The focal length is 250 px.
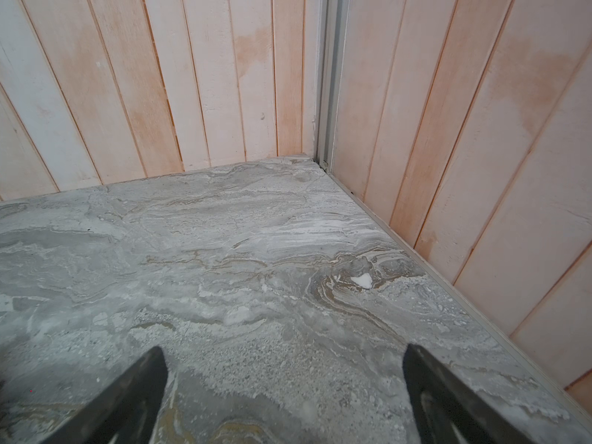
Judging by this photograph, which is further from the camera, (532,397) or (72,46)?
(72,46)

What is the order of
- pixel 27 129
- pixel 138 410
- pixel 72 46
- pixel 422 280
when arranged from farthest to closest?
pixel 27 129 > pixel 72 46 > pixel 422 280 > pixel 138 410

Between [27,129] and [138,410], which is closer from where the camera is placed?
[138,410]

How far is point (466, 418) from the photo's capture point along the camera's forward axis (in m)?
0.069

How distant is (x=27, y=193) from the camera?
384 millimetres

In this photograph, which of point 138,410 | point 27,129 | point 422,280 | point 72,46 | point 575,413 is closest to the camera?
point 138,410

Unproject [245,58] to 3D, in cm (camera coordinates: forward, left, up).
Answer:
(39.7, 8.3, 24.8)

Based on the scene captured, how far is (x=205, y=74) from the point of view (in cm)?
39.1

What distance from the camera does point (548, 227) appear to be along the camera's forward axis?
0.218 m

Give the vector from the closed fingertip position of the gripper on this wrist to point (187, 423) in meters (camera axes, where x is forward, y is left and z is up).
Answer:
(0.072, 0.072, -0.079)

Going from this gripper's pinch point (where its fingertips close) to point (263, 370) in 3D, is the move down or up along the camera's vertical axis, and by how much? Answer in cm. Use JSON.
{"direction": "down", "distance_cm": 6.0}

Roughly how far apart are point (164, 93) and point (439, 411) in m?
0.468

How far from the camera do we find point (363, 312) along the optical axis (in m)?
0.240

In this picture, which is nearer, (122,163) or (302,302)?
(302,302)

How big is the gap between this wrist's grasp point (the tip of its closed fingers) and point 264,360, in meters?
0.123

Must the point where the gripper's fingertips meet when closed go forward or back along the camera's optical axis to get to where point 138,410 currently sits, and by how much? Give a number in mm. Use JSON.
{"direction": "back", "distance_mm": 17}

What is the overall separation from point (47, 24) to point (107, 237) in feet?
0.898

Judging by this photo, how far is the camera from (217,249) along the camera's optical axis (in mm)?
302

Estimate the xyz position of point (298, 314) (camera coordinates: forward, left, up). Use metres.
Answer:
(0.235, -0.002, -0.081)

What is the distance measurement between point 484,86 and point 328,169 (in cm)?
28.1

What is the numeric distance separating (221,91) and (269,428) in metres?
0.425

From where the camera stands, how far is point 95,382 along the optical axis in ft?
0.607

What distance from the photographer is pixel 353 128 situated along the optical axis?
0.434 metres

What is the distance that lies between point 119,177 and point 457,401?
50.8 centimetres

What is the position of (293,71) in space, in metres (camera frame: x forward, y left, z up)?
(0.428, 0.005, 0.243)

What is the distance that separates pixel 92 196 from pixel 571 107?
1.874 feet

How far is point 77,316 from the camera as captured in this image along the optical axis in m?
0.228
